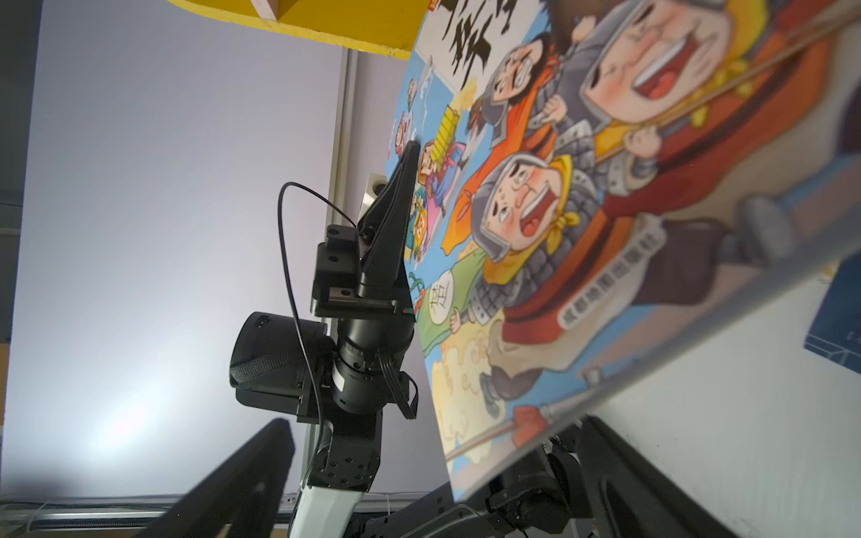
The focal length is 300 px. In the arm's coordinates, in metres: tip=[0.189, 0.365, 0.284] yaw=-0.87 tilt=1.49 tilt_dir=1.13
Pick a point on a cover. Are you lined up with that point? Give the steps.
Cover: at (638, 184)
Spot straight below the gripper: (450, 437)
Offset right in the image ≈ 0.076 m
Offset up in the image ≈ 0.029 m
Image right, in the arm's axes = (cos(yaw), sin(yaw)) = (cos(-0.87), sin(-0.87)) = (0.645, -0.764)
Image up, in the arm's axes = (-sin(yaw), cos(yaw)) = (0.764, 0.645)
Move = offset right · image right + offset up · image up = 0.076 · (0.645, -0.764) + 0.029 · (0.764, 0.645) = (0.071, -0.039) m
Target = tip + move = (0.189, 0.365) + (0.071, -0.039) = (0.260, 0.326) m
Distance to move = √(0.071² + (-0.039)²) = 0.081 m
Lined up (within 0.02 m)? 0.081 ≥ 0.02, so no
